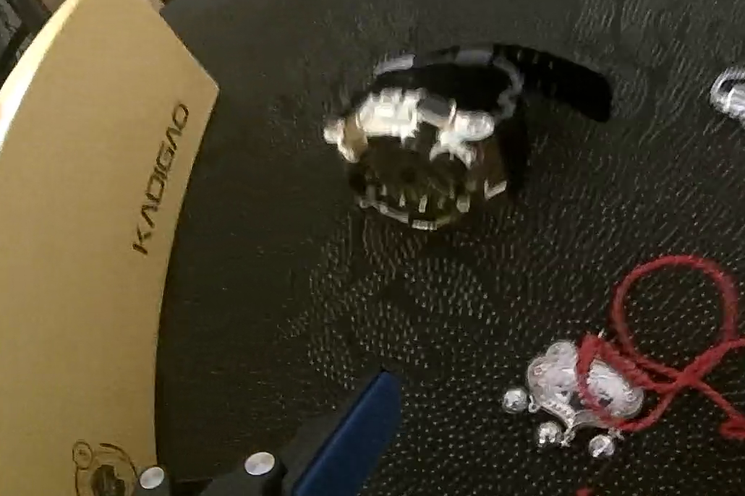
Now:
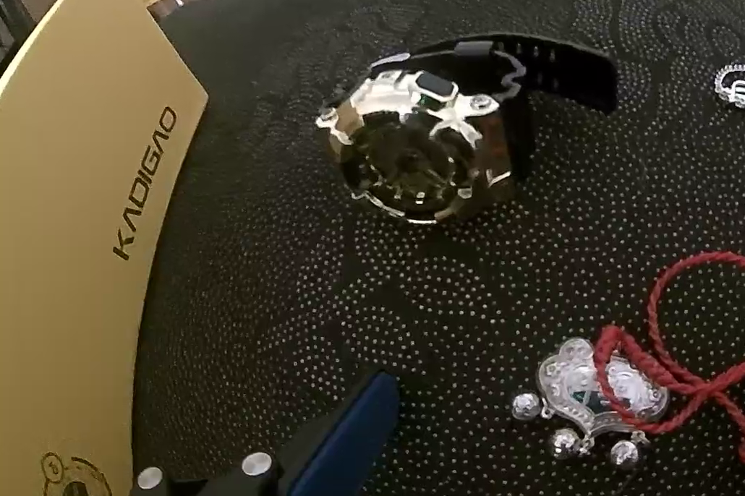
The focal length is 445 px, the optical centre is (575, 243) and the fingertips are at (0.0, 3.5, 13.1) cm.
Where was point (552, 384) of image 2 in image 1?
[538, 383]
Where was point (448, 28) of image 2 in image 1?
[452, 27]
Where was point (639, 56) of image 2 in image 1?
[638, 61]
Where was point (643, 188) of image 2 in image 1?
[632, 198]
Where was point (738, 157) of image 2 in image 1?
[727, 168]
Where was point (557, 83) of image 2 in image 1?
[555, 88]
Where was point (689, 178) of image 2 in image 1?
[678, 189]
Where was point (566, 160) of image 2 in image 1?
[561, 168]
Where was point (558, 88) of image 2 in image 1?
[556, 93]
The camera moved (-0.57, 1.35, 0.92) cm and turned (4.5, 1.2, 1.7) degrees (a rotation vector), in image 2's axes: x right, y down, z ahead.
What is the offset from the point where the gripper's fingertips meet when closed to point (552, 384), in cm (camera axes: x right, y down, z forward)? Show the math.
Same point in image 1: (538, 383)
Lens distortion: small
With the camera's turn undone = (538, 383) rotated by (-4.5, -1.2, -1.7) degrees = (532, 424)
Disparity in y = 424 - 384 = 40 px
Pixels from centre = 424 - 243 = 181 px
Depth = (focal length * move down - pixels from centre * move ahead) / disparity = (445 * 1.35 - 181 * 0.92) / 40 = (600.75 - 166.52) / 40 = 434.23 / 40 = 10.9 cm
Right of the camera: about -0.6 cm
Down from the camera: about 3.6 cm
From the fingertips = (right, down, depth) - fingertips = (-0.6, 3.6, 10.9) - (0.0, 3.5, 13.1) = (-0.6, 0.1, -2.2) cm
Is that point where the fingertips would close? yes
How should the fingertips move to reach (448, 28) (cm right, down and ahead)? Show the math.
Same point in image 1: (452, 27)
Lens distortion: large, but it mostly cancels out here
With the camera's turn undone = (452, 27) rotated by (-4.5, -1.2, -1.7) degrees = (441, 71)
Disparity in y = 71 - 28 = 43 px
Pixels from centre = 71 - 243 = -172 px
Depth = (focal length * move down - pixels from centre * move ahead) / disparity = (445 * 1.35 - (-172) * 0.92) / 43 = (600.75 - (-158.24)) / 43 = 758.99 / 43 = 17.7 cm
Right of the camera: about -5.7 cm
Down from the camera: about -9.6 cm
From the fingertips = (right, down, depth) - fingertips = (-5.7, -9.6, 17.7) - (0.0, 3.5, 13.1) = (-5.7, -13.1, 4.6) cm
Is that point where the fingertips would close? no
